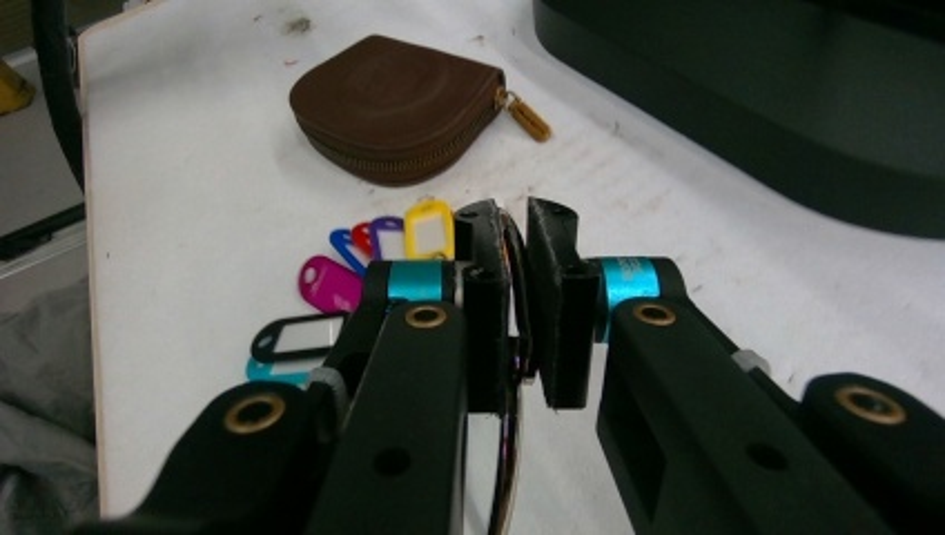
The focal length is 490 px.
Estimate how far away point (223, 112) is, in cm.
32.0
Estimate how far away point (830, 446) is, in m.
0.056
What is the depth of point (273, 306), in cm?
21.4
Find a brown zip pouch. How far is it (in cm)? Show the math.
Location: (395, 105)
Edge pixels: (308, 137), (502, 72)
Apparent size = sqrt((502 - 308)^2 + (137 - 72)^2) = 205 px
Real size: about 10.6 cm
Distance = focal length * real size / apparent size = 490 * 10.6 / 205 = 25.3 cm
